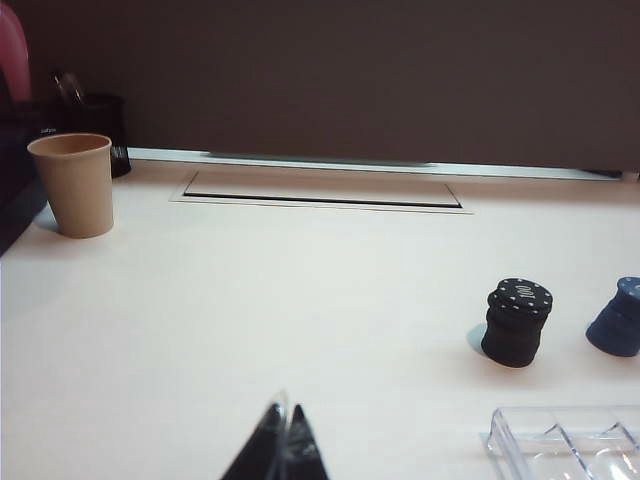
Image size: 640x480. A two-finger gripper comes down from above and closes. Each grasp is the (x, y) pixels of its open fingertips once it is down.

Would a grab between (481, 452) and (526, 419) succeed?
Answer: Yes

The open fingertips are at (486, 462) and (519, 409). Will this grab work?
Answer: Yes

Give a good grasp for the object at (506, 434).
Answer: [[492, 406], [515, 468]]

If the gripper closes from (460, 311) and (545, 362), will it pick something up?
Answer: Yes

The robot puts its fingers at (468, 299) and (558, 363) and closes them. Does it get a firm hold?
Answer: Yes

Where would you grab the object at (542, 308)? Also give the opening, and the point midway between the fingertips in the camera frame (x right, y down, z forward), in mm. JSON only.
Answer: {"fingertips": [[469, 311], [557, 342]], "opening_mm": 64, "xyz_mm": [139, 65, 346]}

